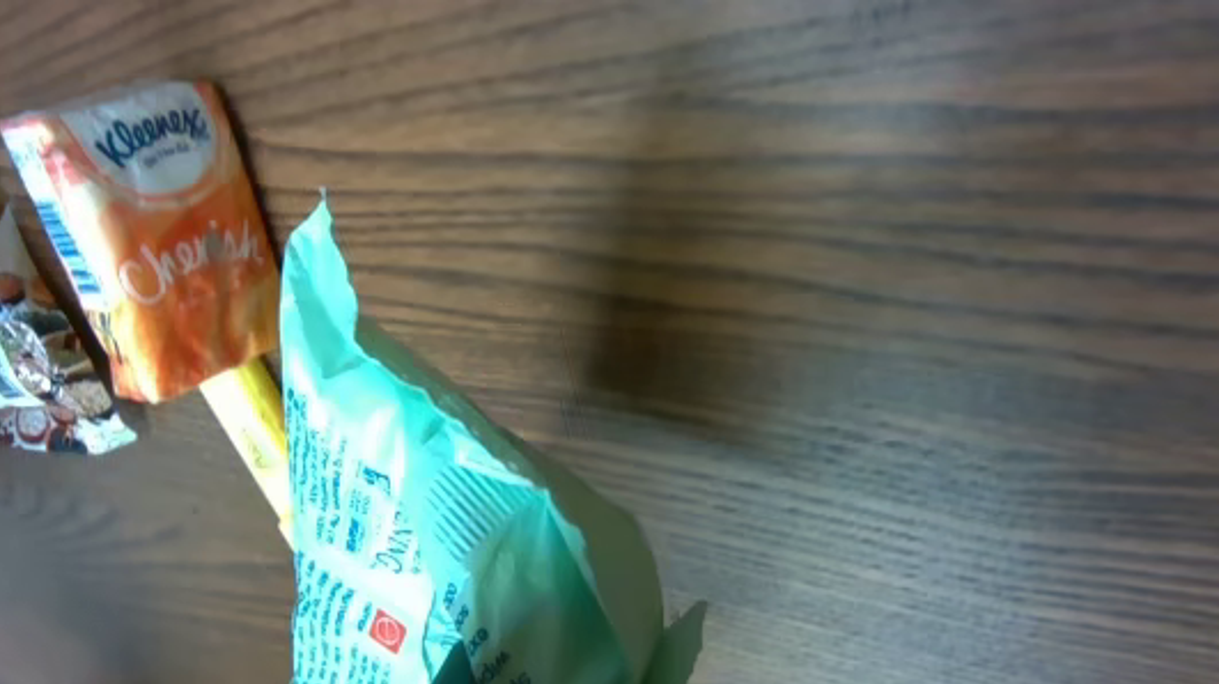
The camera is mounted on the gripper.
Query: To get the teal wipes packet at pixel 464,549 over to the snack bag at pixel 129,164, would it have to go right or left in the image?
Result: left
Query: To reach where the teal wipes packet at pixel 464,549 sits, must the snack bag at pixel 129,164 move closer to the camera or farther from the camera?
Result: closer
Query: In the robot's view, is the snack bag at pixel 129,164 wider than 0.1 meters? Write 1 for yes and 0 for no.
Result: 0
